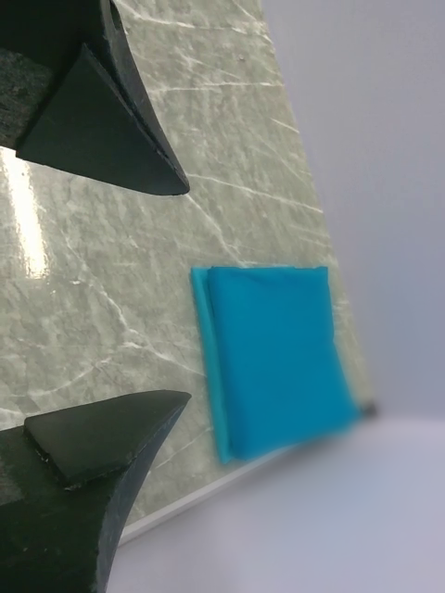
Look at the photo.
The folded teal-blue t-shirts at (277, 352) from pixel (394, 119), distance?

About 36.5 centimetres

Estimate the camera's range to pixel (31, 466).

About 8.0 centimetres

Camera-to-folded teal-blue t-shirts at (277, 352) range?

About 46.6 centimetres

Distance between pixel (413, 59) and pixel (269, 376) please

About 45.3 centimetres

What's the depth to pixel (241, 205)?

About 53.7 centimetres

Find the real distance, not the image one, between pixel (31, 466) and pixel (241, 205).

About 49.7 centimetres

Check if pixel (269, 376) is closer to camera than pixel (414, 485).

Nope

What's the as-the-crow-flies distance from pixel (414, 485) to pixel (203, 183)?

About 44.0 centimetres

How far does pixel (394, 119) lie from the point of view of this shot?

About 50.5 centimetres

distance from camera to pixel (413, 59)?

About 47.2 centimetres

